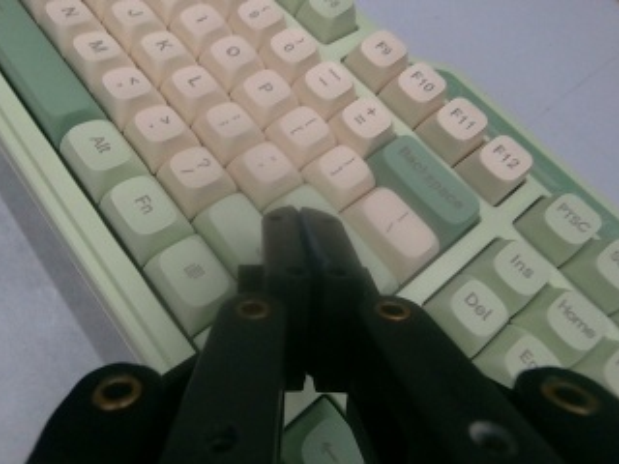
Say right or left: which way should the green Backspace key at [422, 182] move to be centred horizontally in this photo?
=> left
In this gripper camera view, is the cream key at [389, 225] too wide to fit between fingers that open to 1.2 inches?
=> No.
